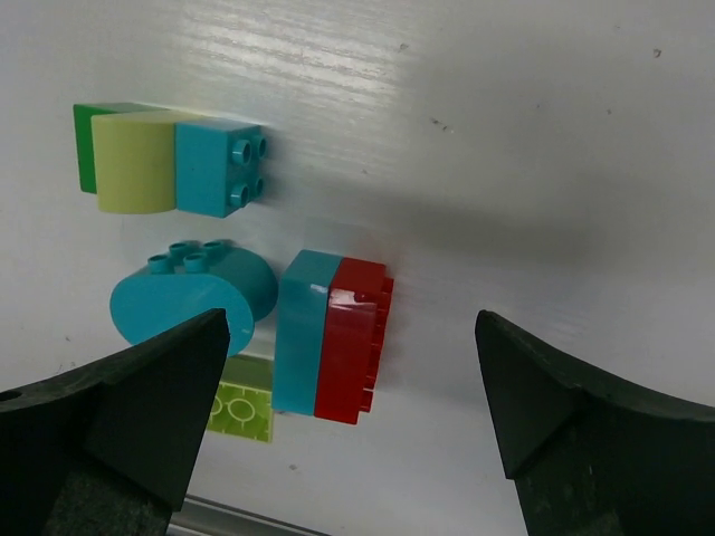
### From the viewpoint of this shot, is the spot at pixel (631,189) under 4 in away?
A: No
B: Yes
A: No

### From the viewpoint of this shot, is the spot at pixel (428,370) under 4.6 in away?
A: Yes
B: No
B: No

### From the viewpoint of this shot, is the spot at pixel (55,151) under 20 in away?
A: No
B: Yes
B: Yes

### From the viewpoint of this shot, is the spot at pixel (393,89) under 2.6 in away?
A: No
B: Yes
A: No

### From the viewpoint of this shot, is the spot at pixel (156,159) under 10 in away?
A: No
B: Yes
B: Yes

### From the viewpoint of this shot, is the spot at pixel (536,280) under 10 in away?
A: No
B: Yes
B: Yes

